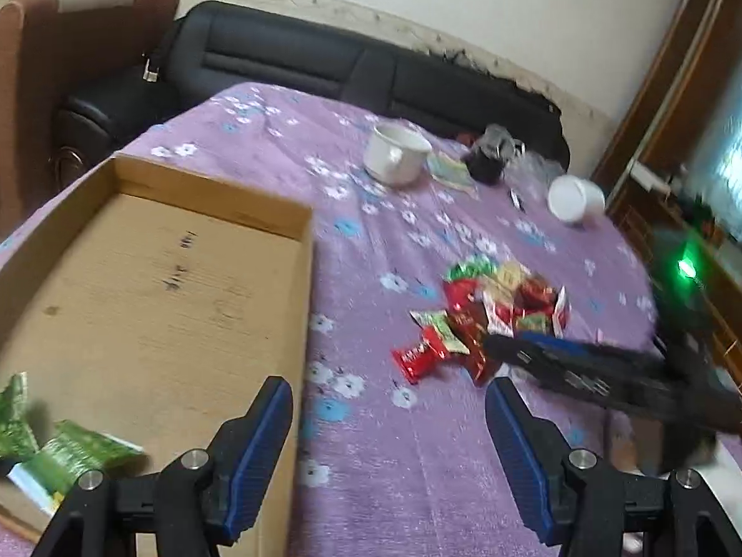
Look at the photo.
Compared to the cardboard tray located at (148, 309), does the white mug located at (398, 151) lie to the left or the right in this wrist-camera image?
Right.
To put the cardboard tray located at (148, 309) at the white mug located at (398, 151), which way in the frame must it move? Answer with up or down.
Up.
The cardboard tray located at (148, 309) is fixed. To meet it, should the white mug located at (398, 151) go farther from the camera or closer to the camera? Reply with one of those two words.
Closer.
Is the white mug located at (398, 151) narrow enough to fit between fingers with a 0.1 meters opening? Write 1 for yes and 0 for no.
1
